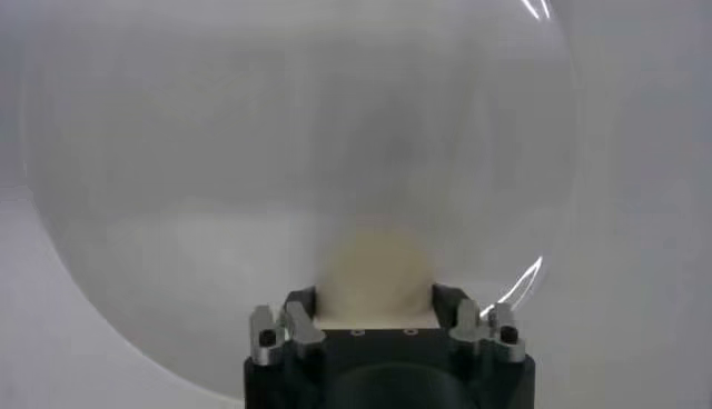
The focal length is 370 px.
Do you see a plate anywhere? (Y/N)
Y
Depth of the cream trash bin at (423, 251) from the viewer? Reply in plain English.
I can't tell, because I don't see any cream trash bin.
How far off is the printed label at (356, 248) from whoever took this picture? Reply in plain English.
I don't see any printed label in this image.
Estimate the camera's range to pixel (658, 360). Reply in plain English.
29 cm from the camera.
